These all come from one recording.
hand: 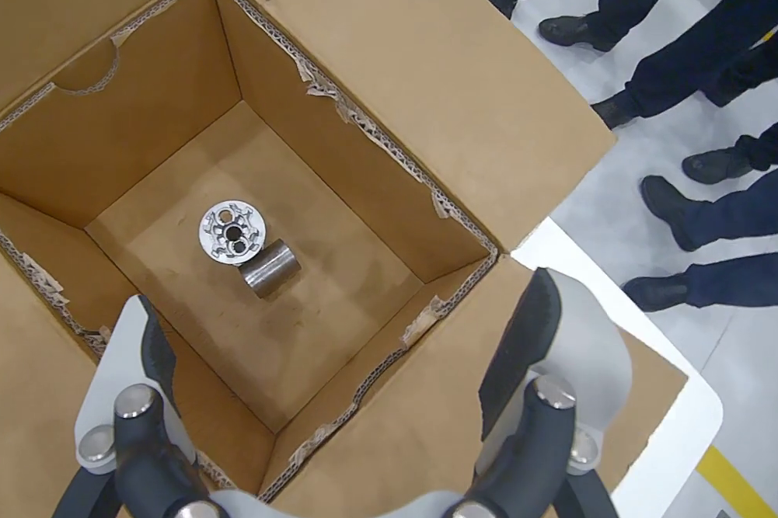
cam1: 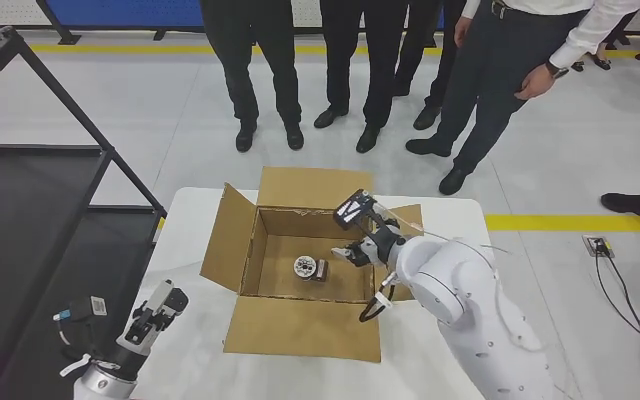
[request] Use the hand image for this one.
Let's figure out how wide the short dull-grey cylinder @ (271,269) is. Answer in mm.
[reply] 50 millimeters
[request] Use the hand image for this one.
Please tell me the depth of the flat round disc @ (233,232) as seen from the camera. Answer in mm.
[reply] 332 millimeters
